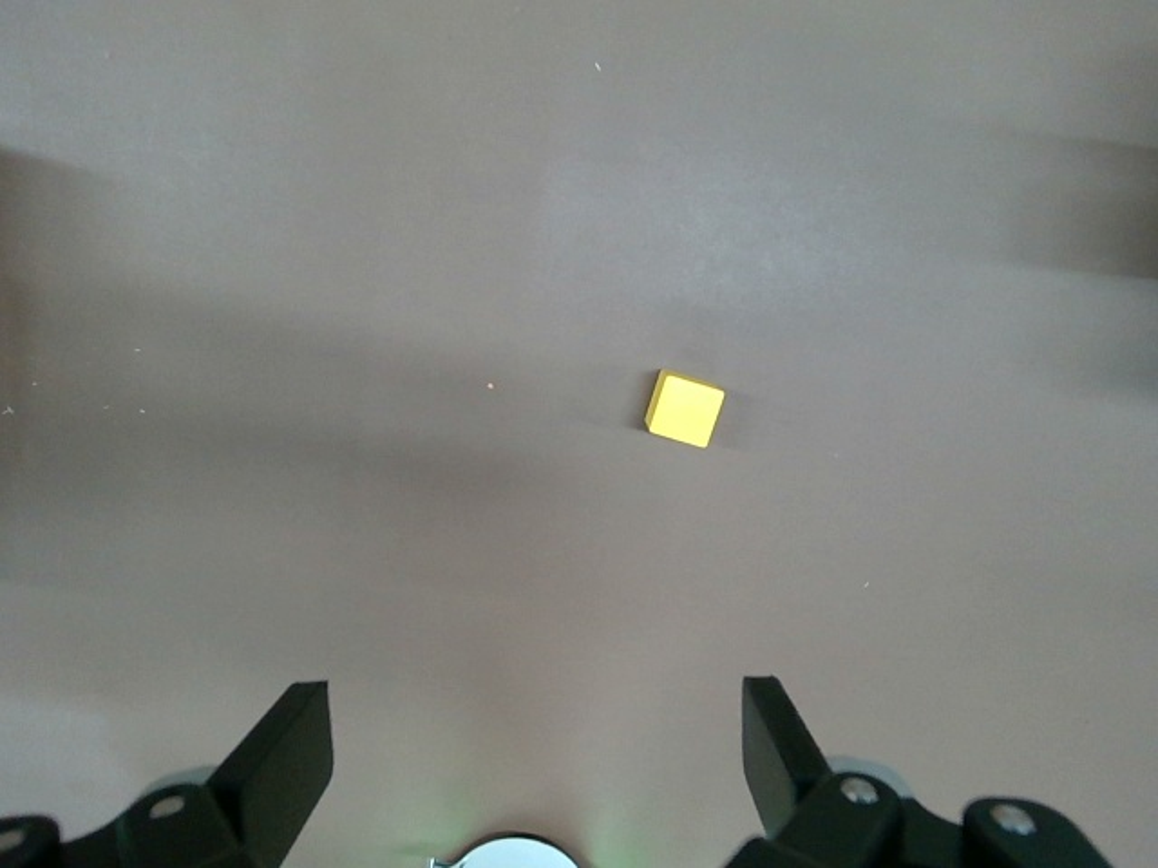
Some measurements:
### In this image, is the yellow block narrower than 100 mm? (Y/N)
Y

